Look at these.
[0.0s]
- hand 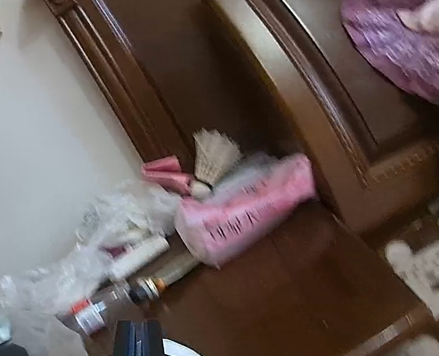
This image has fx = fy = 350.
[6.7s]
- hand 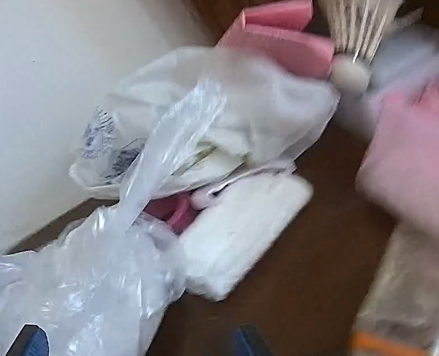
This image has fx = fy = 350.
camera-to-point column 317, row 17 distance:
207 mm
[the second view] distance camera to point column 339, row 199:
173 mm
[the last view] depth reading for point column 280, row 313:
143 mm
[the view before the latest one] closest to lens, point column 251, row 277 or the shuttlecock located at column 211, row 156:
point column 251, row 277
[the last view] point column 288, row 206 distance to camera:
177 mm
